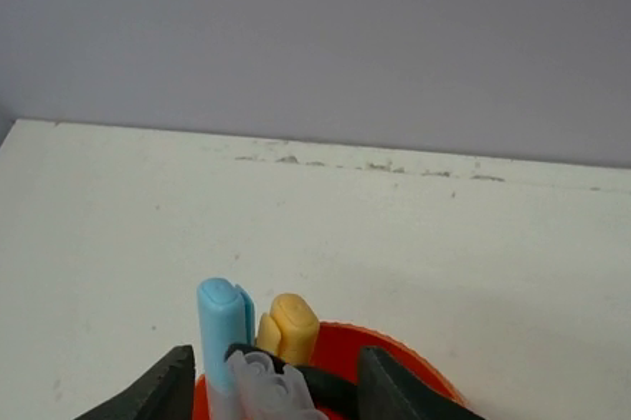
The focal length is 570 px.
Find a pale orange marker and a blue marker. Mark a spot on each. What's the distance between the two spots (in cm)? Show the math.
Pale orange marker: at (288, 328), depth: about 18.4 cm
Blue marker: at (224, 306), depth: about 18.3 cm
Offset across the image: about 2.2 cm
Depth offset = 18.4 - 18.3 = 0.1 cm
Straight-line distance = sqrt(offset across the image^2 + depth offset^2) = sqrt(2.2^2 + 0.1^2) = 2.2 cm
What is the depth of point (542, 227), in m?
0.297
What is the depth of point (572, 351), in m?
0.266
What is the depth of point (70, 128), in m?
0.588
